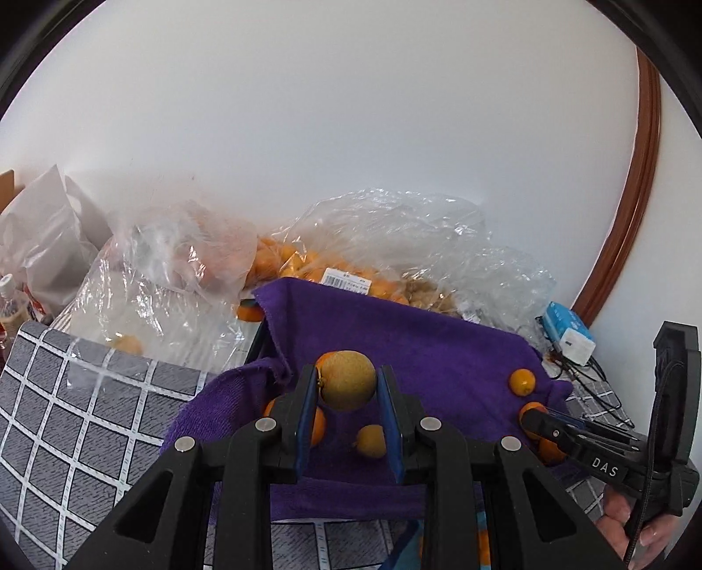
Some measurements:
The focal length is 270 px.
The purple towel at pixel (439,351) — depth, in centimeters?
The depth of the purple towel at pixel (439,351) is 29.9 centimeters.
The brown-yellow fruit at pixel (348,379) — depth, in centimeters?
The depth of the brown-yellow fruit at pixel (348,379) is 11.2 centimeters.
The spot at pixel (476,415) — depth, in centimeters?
The depth of the spot at pixel (476,415) is 22.5 centimeters.
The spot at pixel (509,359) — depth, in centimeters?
The depth of the spot at pixel (509,359) is 30.9 centimeters.
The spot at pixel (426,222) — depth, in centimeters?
The depth of the spot at pixel (426,222) is 36.8 centimeters.
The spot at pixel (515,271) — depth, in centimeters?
The depth of the spot at pixel (515,271) is 37.0 centimeters.
